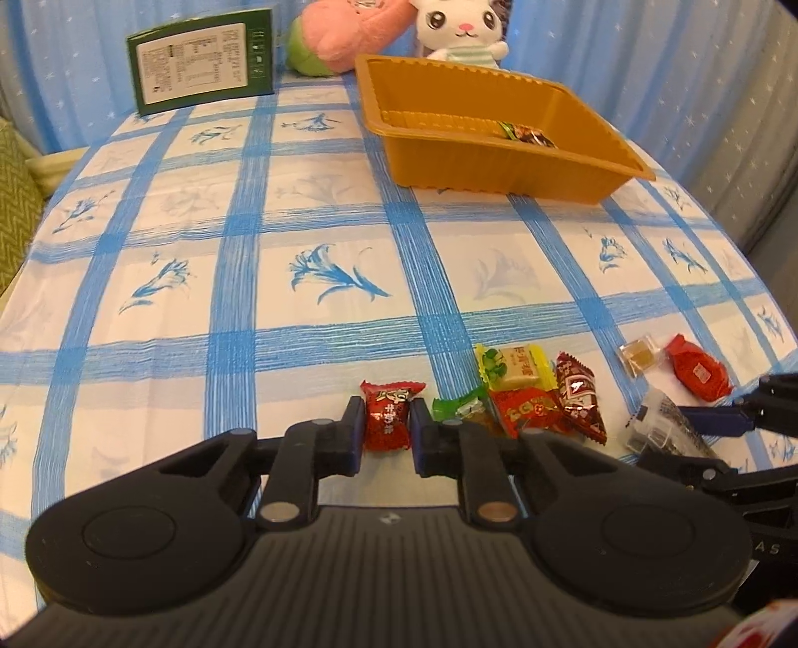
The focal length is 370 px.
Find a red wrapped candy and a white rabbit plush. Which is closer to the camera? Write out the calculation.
Red wrapped candy: at (389, 416), depth ≈ 14.8 cm
White rabbit plush: at (461, 30), depth ≈ 38.9 cm
Comparison: 14.8 < 38.9
Answer: red wrapped candy
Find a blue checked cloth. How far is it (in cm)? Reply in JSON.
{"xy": [249, 239], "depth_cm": 24.7}
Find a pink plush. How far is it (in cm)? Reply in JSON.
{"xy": [344, 30], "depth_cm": 41.0}
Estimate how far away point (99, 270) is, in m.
0.215
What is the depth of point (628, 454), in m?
0.172
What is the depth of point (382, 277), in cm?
23.6
